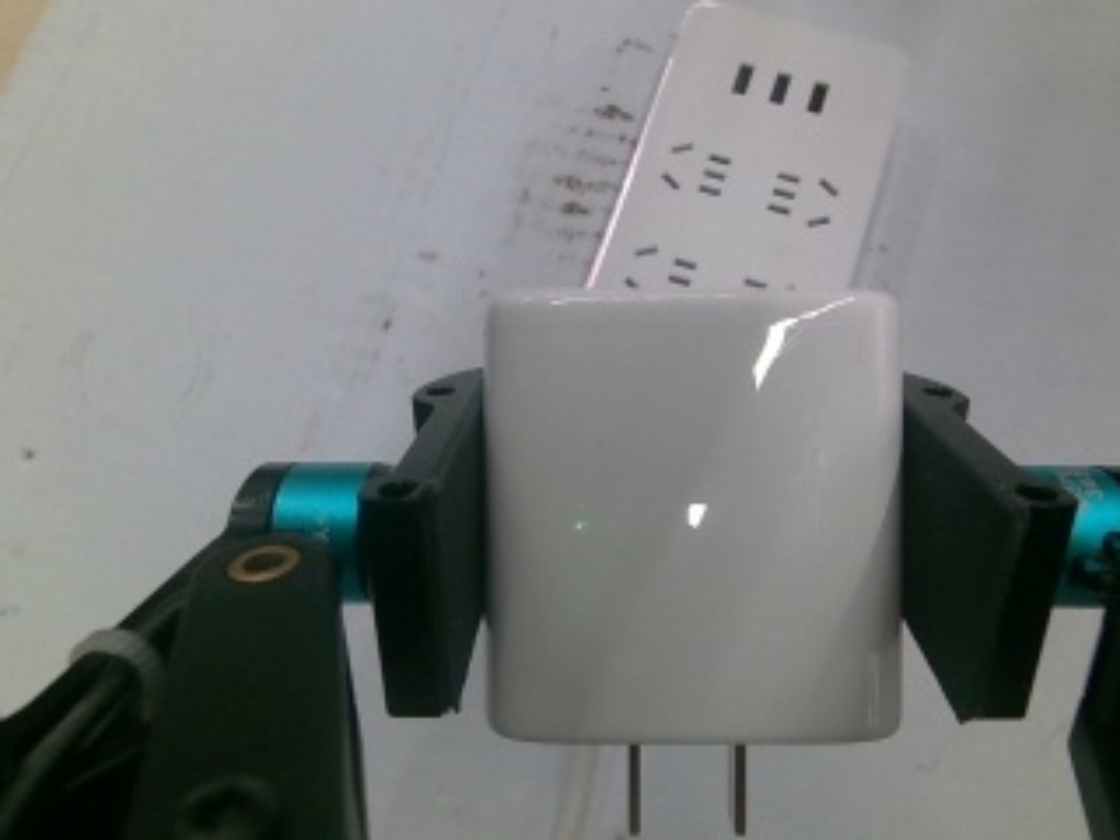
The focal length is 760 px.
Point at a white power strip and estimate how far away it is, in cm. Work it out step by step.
Position in the image: (757, 162)
Endpoints: (642, 141), (873, 199)
Span in pixels = sqrt((873 - 642)^2 + (199 - 141)^2) = 238 px
Actual span ≈ 8.4 cm
Distance = focal length * actual span / span in pixels = 760 * 8.4 / 238 = 26.8 cm
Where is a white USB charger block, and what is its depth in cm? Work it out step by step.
Position in the image: (691, 411)
Endpoints: (692, 295), (692, 740)
Span in pixels = 740 - 295 = 445 px
Actual span ≈ 5.2 cm
Distance = focal length * actual span / span in pixels = 760 * 5.2 / 445 = 8.9 cm
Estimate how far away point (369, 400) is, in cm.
29.0
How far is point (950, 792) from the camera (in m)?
0.246
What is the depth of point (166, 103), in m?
0.327
